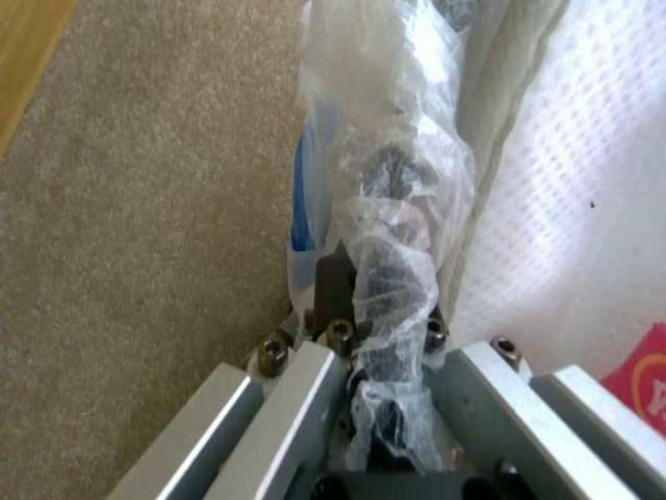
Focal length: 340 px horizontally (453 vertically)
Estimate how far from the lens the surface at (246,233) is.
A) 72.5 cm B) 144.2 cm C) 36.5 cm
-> C
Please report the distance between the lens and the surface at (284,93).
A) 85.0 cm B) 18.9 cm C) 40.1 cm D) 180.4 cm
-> C
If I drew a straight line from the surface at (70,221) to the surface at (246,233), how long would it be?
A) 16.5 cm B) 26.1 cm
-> A
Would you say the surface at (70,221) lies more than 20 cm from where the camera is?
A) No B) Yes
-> B
